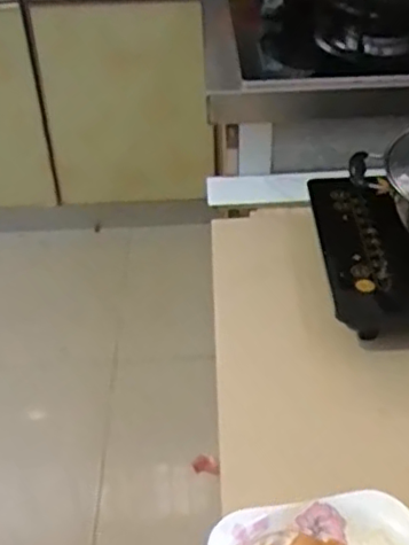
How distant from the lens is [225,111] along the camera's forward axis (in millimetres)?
1044

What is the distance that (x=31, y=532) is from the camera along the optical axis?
54.90 inches

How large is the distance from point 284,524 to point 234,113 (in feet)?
2.115

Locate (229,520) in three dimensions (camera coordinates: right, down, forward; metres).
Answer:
(0.022, 0.212, 0.595)

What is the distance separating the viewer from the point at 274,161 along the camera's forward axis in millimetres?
1110

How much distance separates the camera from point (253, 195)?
3.614 ft

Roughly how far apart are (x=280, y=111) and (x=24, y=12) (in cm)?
90.5

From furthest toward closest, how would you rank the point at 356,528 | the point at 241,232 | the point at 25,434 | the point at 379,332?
the point at 25,434
the point at 241,232
the point at 379,332
the point at 356,528

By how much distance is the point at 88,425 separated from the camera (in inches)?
65.04

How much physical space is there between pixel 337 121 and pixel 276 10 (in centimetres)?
33.2

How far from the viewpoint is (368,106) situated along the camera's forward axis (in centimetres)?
107.3

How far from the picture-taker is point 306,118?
108.2 centimetres

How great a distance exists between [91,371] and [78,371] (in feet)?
0.108

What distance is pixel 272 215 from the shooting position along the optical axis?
1.038 m

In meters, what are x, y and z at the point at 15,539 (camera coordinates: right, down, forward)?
(-0.375, 0.529, 1.383)

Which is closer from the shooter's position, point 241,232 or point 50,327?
point 241,232

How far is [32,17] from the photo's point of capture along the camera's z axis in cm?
169.1

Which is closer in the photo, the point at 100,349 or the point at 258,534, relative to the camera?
the point at 258,534

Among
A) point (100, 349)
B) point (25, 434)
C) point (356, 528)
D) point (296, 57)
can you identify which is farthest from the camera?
point (100, 349)

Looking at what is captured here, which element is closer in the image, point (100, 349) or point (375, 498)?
point (375, 498)

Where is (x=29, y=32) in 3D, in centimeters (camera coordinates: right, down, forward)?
(-43.8, -59.9, 173.8)

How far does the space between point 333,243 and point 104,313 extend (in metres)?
1.175

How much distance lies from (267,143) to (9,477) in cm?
100.9
